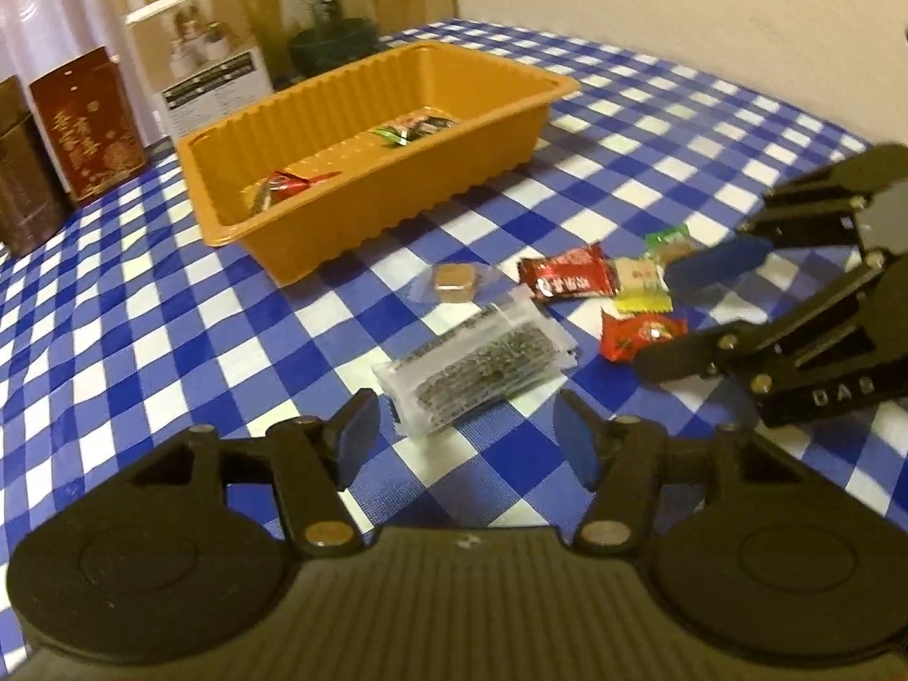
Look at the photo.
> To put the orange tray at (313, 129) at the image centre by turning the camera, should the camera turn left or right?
left
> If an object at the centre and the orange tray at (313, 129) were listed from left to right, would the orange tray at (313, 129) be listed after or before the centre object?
before
